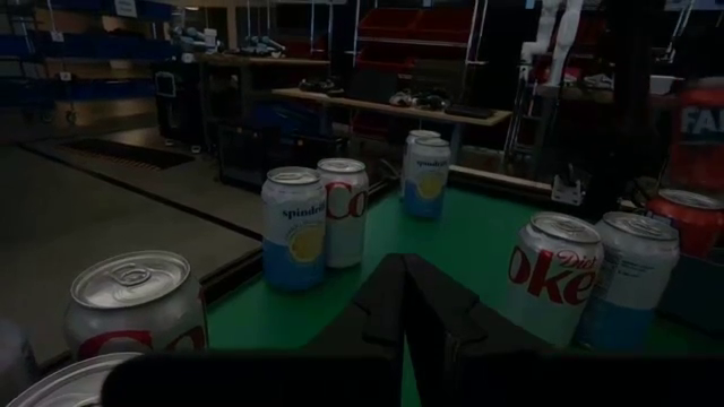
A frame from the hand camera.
[request] Moving right, would the lemon can seen at (292, 190) be retreating from the gripper? (yes/no)
[reply] No
[request] Looking at the picture, is the silver can seen at (345, 181) to the right or to the left of the fingertips?
[reply] Left
[request] is the red can seen at (687, 209) left of your jaws? (yes/no)
[reply] No
[request] Does the gripper overshoot the silver can seen at (345, 181) with its fingertips when it advances 58 cm in its pointing direction? (yes/no)
[reply] Yes
